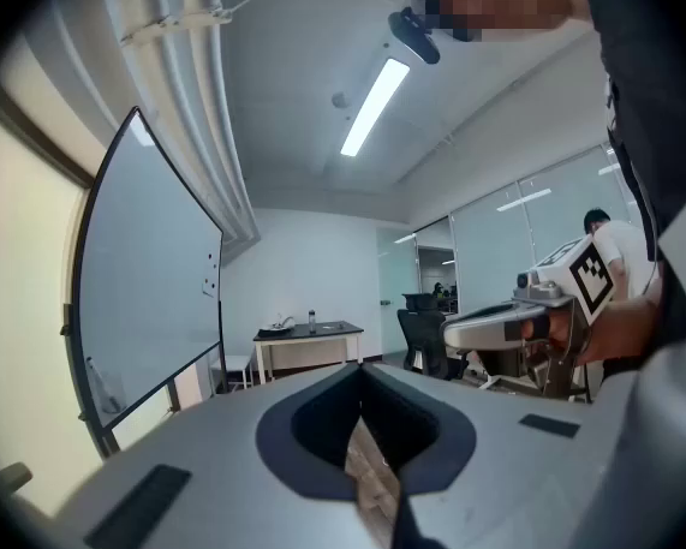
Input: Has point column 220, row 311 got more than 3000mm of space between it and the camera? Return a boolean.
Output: False
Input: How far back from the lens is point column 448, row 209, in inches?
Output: It's about 94.9in away.
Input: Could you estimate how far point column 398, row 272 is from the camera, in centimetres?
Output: Looks like 308.2cm.
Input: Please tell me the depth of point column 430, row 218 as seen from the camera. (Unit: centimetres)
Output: Roughly 279.7cm.
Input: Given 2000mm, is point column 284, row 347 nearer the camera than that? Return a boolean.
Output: False
